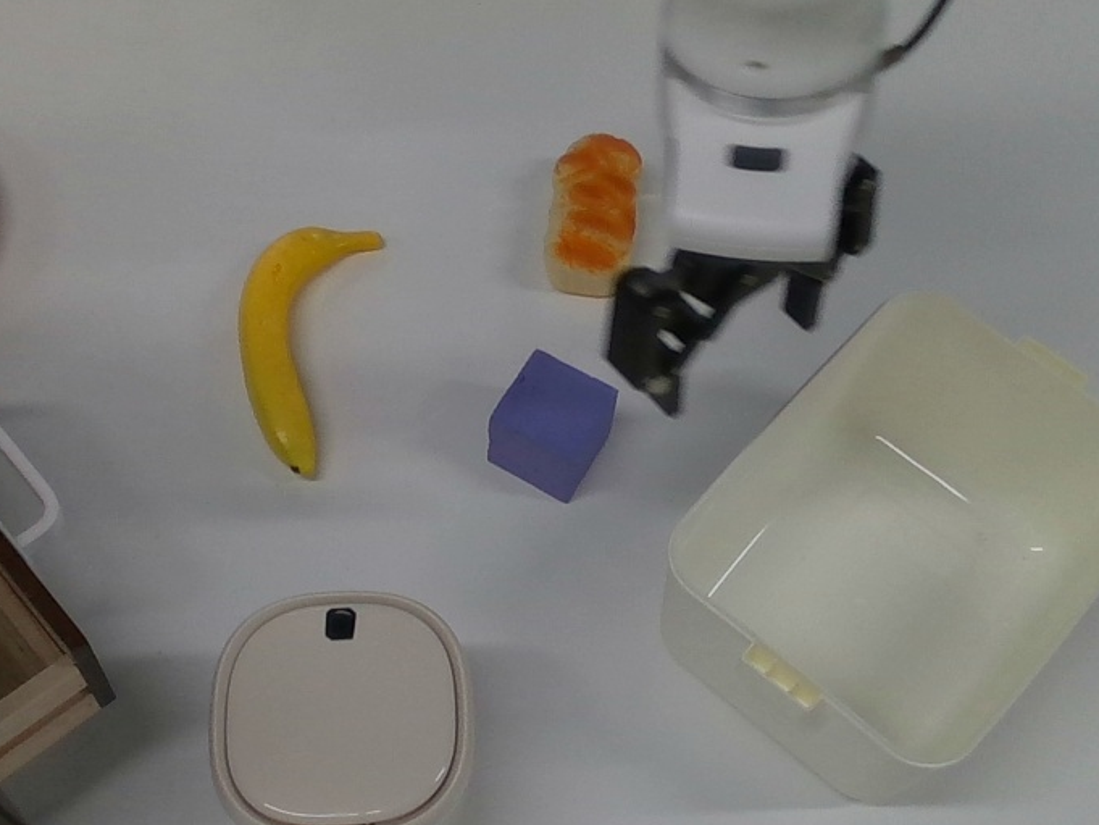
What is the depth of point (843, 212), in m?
0.70
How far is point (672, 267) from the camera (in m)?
0.66
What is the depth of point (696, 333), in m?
0.68
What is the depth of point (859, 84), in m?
0.56
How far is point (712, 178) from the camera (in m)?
0.55
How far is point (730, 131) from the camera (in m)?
0.56
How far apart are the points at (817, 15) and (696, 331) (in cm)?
18.8
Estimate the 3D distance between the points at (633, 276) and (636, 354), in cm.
3.8
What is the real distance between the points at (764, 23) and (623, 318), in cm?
17.6
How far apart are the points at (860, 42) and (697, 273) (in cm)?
13.9
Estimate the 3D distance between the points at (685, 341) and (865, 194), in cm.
11.2
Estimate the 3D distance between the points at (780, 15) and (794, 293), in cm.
24.7
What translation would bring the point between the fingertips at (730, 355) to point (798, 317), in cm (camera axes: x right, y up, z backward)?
3.7, 2.1, -0.7
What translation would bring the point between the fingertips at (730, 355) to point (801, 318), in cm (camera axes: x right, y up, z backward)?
3.9, 2.0, -0.6
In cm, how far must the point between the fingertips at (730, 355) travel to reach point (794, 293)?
4.6
